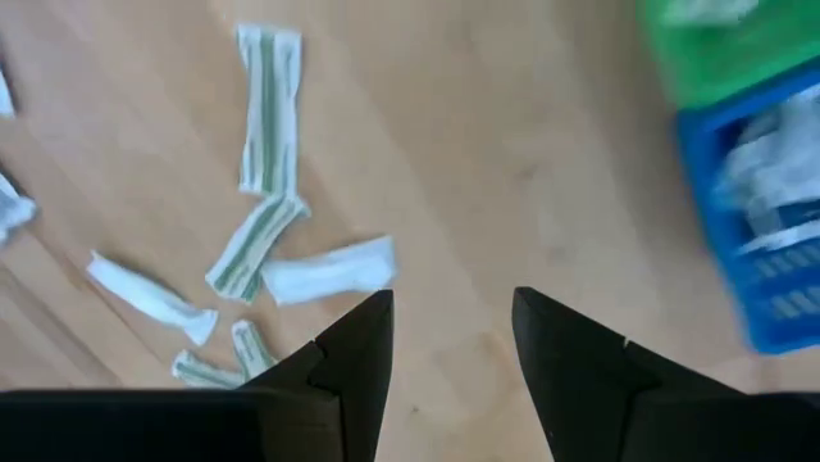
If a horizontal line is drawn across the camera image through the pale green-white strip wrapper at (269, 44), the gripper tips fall below it.
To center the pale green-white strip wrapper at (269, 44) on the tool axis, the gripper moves 0.080 meters left and 0.071 meters up.
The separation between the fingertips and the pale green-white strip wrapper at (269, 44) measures 0.163 meters.
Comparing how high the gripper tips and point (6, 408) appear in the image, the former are higher.
